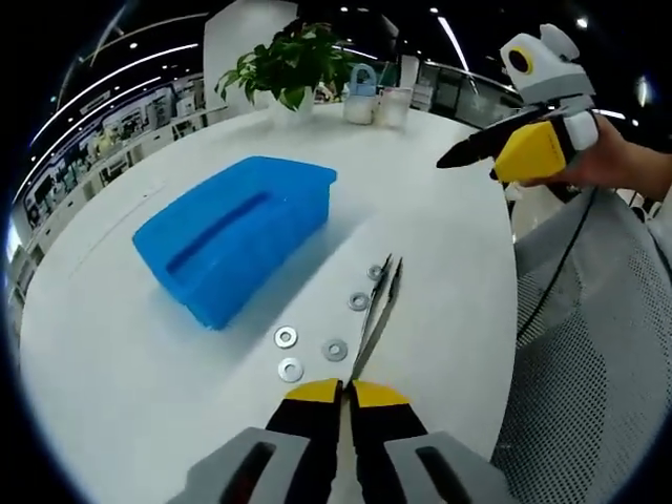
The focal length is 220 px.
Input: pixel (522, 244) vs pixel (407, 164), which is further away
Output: pixel (407, 164)
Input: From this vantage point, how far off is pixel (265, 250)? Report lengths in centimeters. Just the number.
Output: 15.5
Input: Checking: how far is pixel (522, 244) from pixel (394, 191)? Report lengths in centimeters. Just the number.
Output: 19.1
